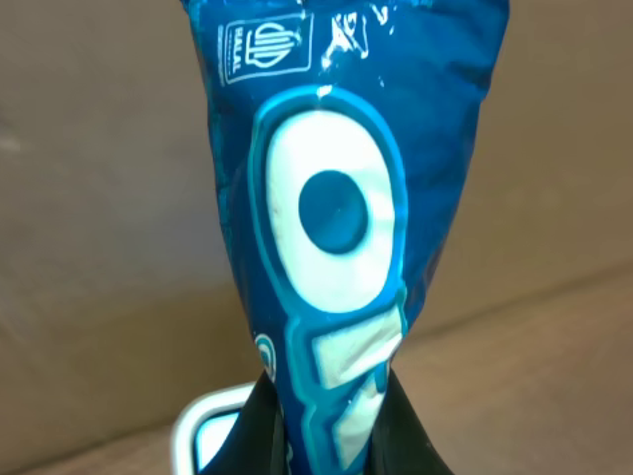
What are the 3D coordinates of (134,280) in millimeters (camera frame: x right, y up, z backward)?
(-96, -23, -231)

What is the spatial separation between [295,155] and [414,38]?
0.081 ft

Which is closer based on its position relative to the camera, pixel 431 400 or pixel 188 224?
pixel 188 224

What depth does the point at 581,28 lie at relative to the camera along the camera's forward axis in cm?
21.7

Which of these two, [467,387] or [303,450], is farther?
[467,387]

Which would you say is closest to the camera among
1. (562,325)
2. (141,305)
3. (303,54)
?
(303,54)

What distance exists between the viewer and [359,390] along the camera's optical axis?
0.066 m

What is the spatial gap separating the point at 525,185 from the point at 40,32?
0.270 metres

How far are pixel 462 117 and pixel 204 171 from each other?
0.154 metres

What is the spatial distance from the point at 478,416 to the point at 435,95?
11.97 inches

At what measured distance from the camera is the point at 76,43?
0.154 meters

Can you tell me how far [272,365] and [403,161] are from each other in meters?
0.037

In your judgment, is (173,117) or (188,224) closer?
(173,117)

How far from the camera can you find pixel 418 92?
0.064m

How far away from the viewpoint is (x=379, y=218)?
0.064 metres

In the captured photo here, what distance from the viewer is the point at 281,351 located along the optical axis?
0.216 feet

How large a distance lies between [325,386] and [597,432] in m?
0.325

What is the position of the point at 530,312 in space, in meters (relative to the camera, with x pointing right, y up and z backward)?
(0.186, -0.065, -0.373)

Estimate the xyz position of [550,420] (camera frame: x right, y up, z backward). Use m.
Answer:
(0.167, -0.131, -0.306)

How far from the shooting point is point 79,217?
0.197 m

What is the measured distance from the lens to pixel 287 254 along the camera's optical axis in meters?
0.063

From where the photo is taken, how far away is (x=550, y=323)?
14.35 inches

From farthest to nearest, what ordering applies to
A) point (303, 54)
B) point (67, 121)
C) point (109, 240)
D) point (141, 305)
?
point (141, 305), point (109, 240), point (67, 121), point (303, 54)
